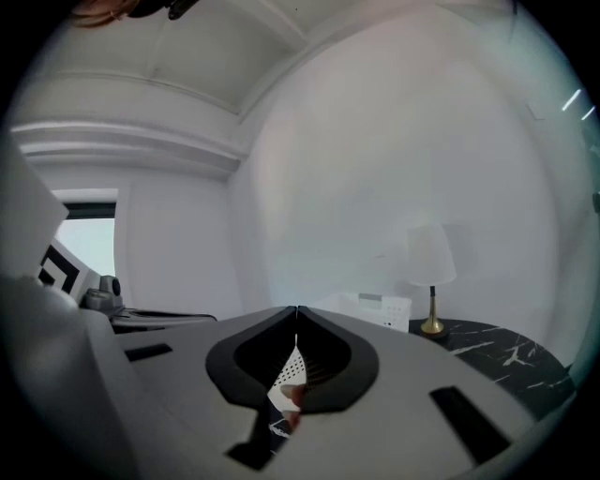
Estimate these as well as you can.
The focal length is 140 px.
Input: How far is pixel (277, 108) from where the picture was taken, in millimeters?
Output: 876 mm.
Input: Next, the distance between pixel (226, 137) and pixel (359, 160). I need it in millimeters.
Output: 1609 mm.
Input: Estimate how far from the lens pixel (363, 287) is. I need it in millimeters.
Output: 579 mm.
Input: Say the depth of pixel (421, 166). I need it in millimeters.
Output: 408 mm.
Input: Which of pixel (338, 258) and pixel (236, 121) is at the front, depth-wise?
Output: Pixel (338, 258).
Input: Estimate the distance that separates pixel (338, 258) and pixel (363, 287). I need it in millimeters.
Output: 173 mm.
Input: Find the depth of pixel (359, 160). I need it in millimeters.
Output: 560 mm.
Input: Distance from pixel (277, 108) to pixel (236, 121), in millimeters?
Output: 1078 mm.
